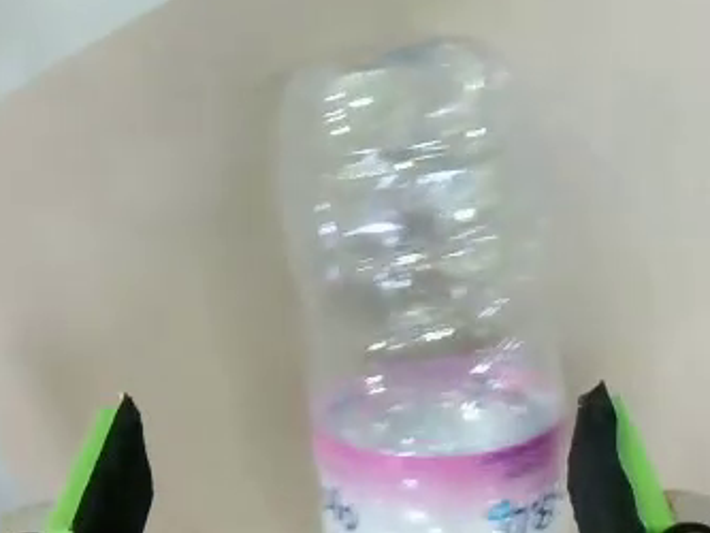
Okay, the spot at (335, 333) versus the spot at (222, 139): which one's closer to the camera?
The spot at (335, 333) is in front.
If I'm looking through this camera, how far away is the spot at (480, 374)? A rough figure will do.
Roughly 14 cm.
Now find how far the spot at (480, 374) is from the spot at (222, 139). A rough figure will do.
Best guess: 9 cm.
Is the spot at (418, 15) located more distant from the camera compared to the spot at (448, 429)? (Y/N)
Y.
At what distance from the camera does the spot at (465, 485) appear? A rough figure will do.
Maybe 14 cm.
